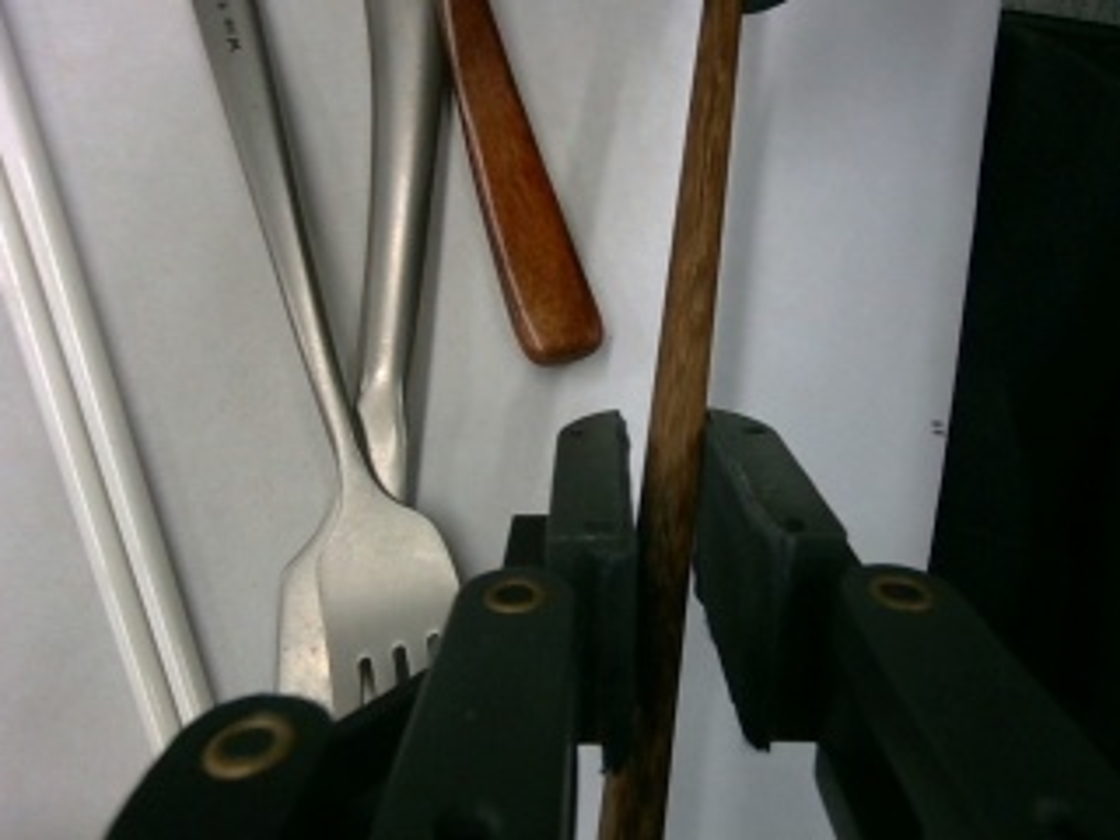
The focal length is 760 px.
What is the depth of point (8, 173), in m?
0.148
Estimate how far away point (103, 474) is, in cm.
13.5
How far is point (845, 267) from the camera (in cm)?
15.2
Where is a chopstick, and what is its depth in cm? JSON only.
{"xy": [71, 397], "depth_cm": 13.9}
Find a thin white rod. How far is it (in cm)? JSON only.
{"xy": [159, 705], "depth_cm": 12.7}
